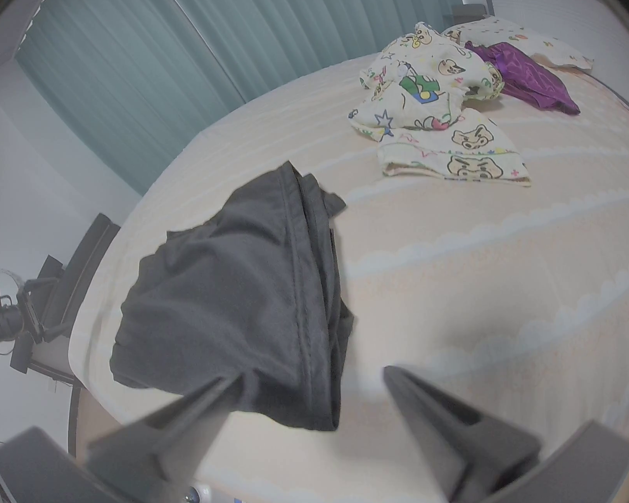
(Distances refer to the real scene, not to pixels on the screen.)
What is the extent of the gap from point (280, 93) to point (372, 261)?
93.2 centimetres

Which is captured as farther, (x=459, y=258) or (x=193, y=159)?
(x=193, y=159)

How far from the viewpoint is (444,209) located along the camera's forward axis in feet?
0.474

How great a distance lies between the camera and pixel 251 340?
144mm

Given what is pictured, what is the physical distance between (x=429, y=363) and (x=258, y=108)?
93.9cm

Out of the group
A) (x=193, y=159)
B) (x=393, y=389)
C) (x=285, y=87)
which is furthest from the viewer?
(x=285, y=87)

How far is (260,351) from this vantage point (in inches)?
5.33

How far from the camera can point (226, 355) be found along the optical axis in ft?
0.472

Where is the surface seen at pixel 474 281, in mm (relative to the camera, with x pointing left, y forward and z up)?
(-101, 106, -17)

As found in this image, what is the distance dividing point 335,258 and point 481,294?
0.106 m

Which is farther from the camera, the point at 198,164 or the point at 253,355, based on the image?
the point at 198,164

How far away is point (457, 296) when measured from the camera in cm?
10.6

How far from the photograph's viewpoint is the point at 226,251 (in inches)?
7.85

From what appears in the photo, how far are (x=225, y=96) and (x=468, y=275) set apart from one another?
176.2cm

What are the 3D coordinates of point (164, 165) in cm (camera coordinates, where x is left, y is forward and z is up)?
(144.1, 159.7, 86.9)

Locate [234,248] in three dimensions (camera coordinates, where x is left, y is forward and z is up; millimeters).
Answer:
(82, 198, 4)

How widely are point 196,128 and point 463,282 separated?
6.414ft

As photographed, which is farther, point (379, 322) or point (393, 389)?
point (379, 322)

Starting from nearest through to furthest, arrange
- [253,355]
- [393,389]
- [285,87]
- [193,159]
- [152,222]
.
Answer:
1. [393,389]
2. [253,355]
3. [152,222]
4. [193,159]
5. [285,87]

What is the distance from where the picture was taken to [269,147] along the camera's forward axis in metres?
0.353

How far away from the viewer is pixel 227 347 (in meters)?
0.148

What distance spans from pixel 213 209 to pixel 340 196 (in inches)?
8.25

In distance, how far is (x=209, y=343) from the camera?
15.7cm
